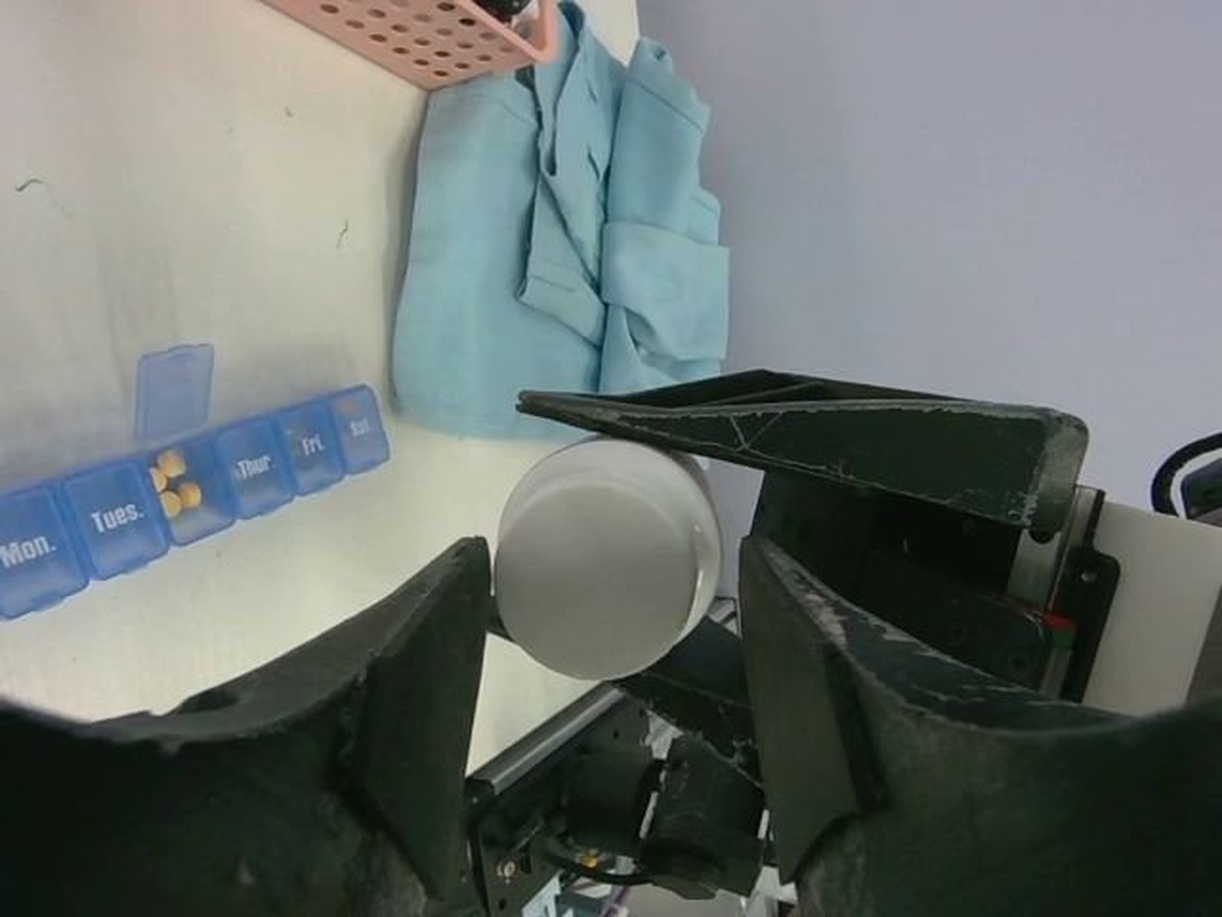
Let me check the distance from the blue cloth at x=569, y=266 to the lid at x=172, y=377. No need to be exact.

30 cm or so.

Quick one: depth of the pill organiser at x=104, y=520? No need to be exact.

The depth is 25 cm.

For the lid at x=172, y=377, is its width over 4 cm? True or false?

false

